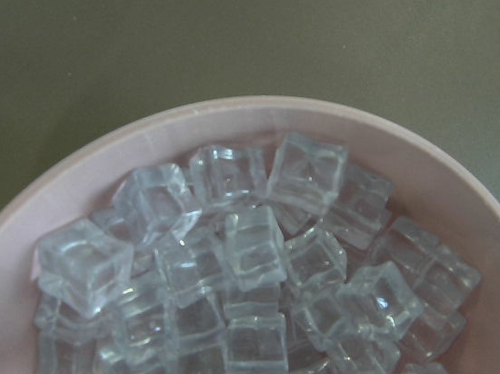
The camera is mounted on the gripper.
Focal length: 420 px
### Give me the width of the ice near (85, 264), please. Reply in plain English.
A grasp on the ice near (85, 264) requires a jaw opening of about 31 millimeters.

